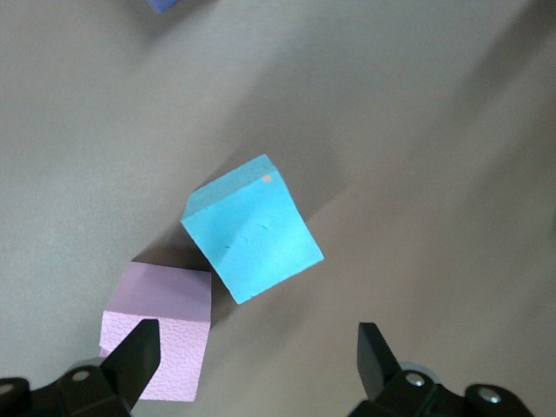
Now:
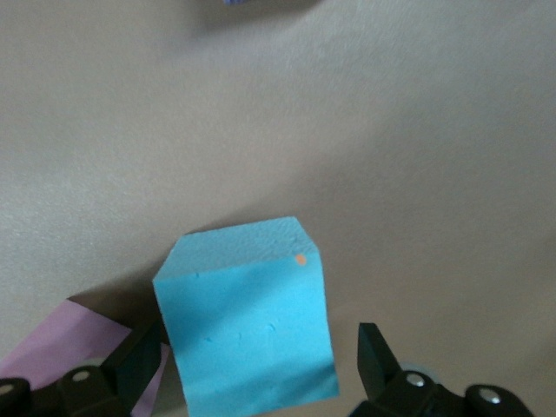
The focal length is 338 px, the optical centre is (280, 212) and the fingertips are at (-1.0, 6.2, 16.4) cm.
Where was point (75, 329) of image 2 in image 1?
[144, 275]
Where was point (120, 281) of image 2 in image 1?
[161, 238]
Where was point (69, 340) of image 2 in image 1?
[144, 281]
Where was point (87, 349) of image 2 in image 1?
[157, 284]
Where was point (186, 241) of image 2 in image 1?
[194, 194]
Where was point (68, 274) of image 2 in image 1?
[125, 245]
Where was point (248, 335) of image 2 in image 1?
[251, 236]
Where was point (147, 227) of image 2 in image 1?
[165, 195]
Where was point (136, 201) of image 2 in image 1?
[151, 180]
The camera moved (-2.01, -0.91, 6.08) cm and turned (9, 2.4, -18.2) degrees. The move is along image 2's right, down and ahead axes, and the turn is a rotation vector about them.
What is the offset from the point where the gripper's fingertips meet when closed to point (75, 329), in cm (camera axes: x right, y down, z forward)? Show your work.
Match in image 1: (144, 275)
Lens distortion: small
Without the rotation = (144, 275) rotated by (-9, -2.4, 18.2) degrees = (100, 282)
Disparity in y = 282 - 329 = -47 px
Pixels from centre = 282 - 212 = 70 px
Depth = (focal length × move down - pixels from centre × move ahead) / disparity = (338 × (-0.91) - 70 × 6.08) / (-47) = (-307.58 - 425.6) / (-47) = -733.18 / (-47) = 15.6 cm
Right of the camera ≈ -9.6 cm
Down from the camera ≈ 5.5 cm
From the fingertips = (right, down, depth) - fingertips = (-9.6, 5.5, 15.6) - (-1.0, 6.2, 16.4) = (-8.6, -0.7, -0.8) cm
Between the fingers? no
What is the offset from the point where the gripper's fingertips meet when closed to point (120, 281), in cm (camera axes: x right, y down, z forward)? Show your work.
Match in image 1: (161, 238)
Lens distortion: small
Without the rotation = (161, 238) rotated by (-9, -2.4, 18.2) degrees = (132, 250)
Disparity in y = 250 - 281 = -31 px
Pixels from centre = 250 - 212 = 38 px
Depth = (focal length × move down - pixels from centre × move ahead) / disparity = (338 × (-0.91) - 38 × 6.08) / (-31) = (-307.58 - 231.04) / (-31) = -538.62 / (-31) = 17.4 cm
Right of the camera = (x - centre x) × depth / focal length = (120 - 280) × 17.4 / 338 = -8.2 cm
Down from the camera = (y - centre y) × depth / focal length = (281 - 212) × 17.4 / 338 = 3.6 cm
From the fingertips = (right, down, depth) - fingertips = (-8.2, 3.6, 17.4) - (-1.0, 6.2, 16.4) = (-7.2, -2.6, 1.0) cm
Between the fingers? no
